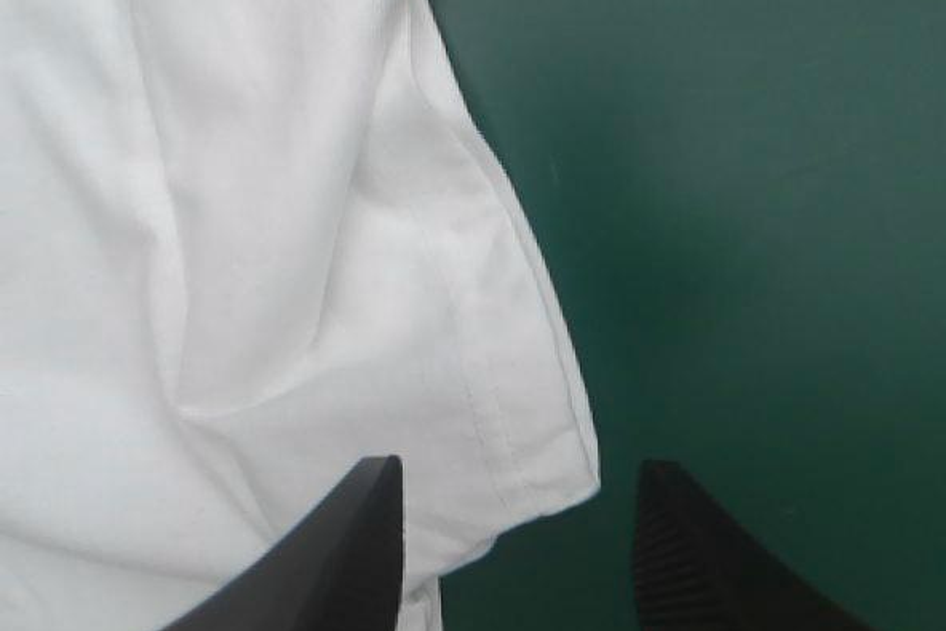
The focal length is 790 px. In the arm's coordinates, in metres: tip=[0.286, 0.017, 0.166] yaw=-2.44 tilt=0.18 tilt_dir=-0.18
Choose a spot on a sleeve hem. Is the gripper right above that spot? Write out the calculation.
Sleeve hem: at (528, 376)
Going straight down, the gripper lands at: (545, 390)
Offset right in the picture ≈ -0.004 m
Offset up in the picture ≈ 0.003 m
Picture right, in the arm's axes = (cos(yaw), sin(yaw)) = (cos(-2.44), sin(-2.44)) = (-0.764, -0.645)
Picture up, in the arm's axes = (-sin(yaw), cos(yaw)) = (0.645, -0.764)
Move = offset right * picture right + offset up * picture up = -0.004 * (-0.764, -0.645) + 0.003 * (0.645, -0.764) = (0.005, 0.000) m
Target = tip + move = (0.286, 0.017) + (0.005, 0.000) = (0.291, 0.017) m
Length of the move = sqrt(0.005^2 + 0.000^2) = 0.005 m
Lined up (within 0.02 m)? 0.005 < 0.02, so yes
